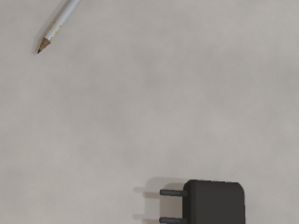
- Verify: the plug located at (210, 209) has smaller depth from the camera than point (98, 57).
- yes
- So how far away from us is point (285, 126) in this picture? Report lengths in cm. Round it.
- 31 cm
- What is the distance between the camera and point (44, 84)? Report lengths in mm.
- 276 mm
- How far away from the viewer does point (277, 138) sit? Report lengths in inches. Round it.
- 12 in
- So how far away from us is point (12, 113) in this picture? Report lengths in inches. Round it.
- 10 in
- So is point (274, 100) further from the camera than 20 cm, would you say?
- yes
